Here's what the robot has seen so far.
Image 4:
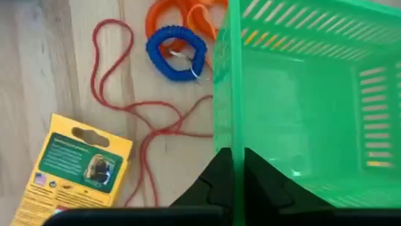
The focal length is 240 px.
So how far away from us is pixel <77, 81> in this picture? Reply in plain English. Measured from the camera, pixel <77, 81> is 0.215 m away.
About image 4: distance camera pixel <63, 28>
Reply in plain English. Pixel <63, 28> sits 0.216 m from the camera.
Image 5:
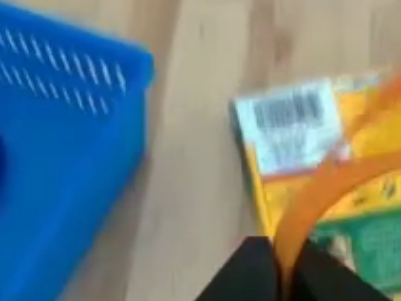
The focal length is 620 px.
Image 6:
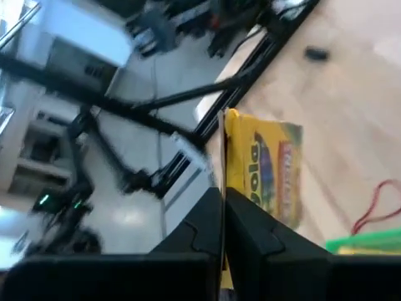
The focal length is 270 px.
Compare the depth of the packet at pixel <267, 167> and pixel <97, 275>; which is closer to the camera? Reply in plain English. Of the packet at pixel <267, 167> and pixel <97, 275>, the lower depth value goes to pixel <97, 275>.
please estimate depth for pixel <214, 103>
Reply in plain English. Seen from the camera, pixel <214, 103> lies at a depth of 0.790 m.
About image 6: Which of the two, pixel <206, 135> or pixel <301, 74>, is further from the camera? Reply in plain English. Of the two, pixel <206, 135> and pixel <301, 74>, the farther is pixel <206, 135>.
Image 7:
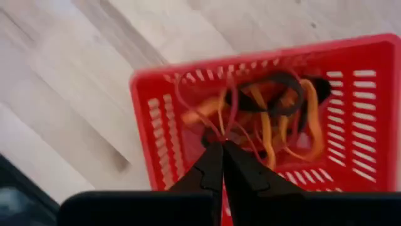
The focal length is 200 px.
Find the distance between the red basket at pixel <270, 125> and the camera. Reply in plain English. In camera coordinates, the red basket at pixel <270, 125> has a depth of 0.156 m.
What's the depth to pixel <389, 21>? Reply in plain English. Pixel <389, 21> appears at a camera distance of 0.163 m.
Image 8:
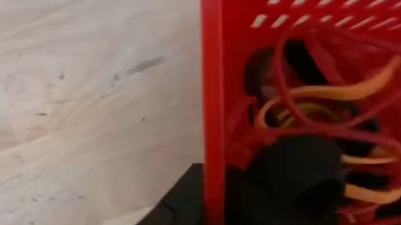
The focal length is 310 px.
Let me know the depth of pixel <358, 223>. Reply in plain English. Pixel <358, 223> has a depth from the camera of 0.130 m.
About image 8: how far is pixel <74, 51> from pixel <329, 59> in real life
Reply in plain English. The 3D distance between pixel <329, 59> and pixel <74, 51> comes to 0.104 m.
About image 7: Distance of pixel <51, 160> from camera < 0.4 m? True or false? true
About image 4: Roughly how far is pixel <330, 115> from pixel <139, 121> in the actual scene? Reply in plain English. Going straight from pixel <330, 115> to pixel <139, 121> covers 0.164 m.
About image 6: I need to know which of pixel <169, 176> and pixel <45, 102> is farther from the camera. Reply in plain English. Of the two, pixel <169, 176> and pixel <45, 102>, the farther is pixel <45, 102>.
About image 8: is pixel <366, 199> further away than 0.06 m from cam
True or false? true
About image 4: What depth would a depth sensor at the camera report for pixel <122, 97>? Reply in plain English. As far as I can tell, pixel <122, 97> is 0.215 m from the camera.
